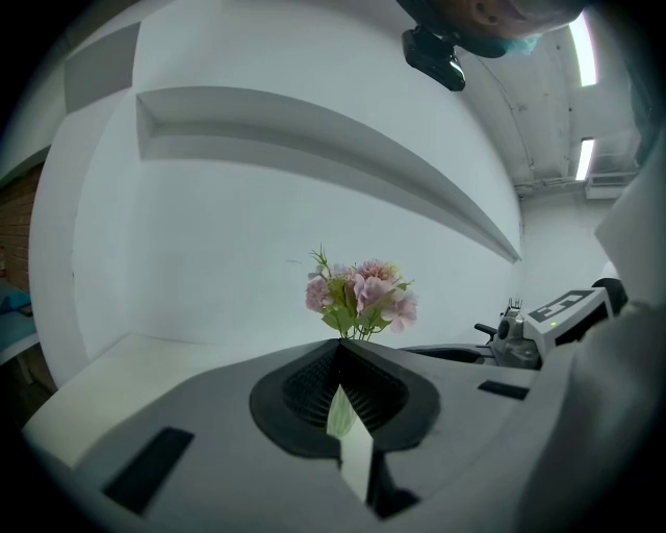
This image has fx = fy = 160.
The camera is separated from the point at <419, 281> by 72 centimetres.
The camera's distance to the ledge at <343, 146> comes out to 49 centimetres.
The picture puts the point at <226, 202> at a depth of 38 centimetres.
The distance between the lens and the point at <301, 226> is 47 centimetres.
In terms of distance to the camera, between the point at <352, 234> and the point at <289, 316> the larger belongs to the point at <352, 234>.
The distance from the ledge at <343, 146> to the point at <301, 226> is 34 centimetres.
